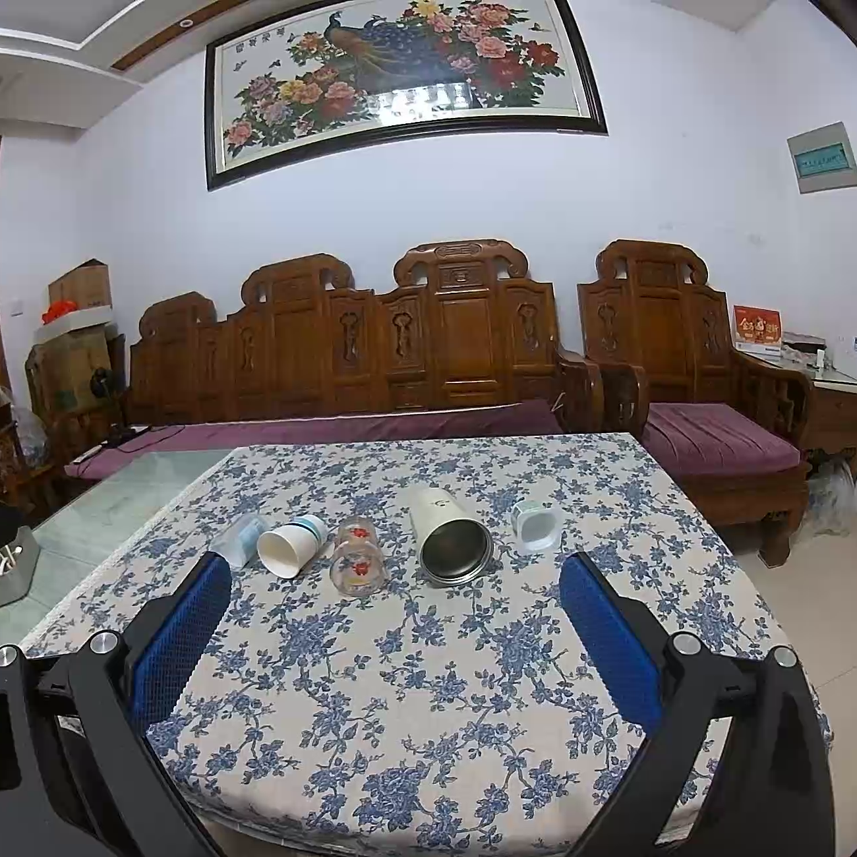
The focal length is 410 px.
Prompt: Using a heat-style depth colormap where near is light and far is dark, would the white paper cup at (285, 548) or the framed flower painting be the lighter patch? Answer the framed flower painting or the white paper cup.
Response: the white paper cup

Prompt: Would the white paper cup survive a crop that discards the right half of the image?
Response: yes

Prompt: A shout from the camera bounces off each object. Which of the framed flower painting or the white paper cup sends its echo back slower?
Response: the framed flower painting

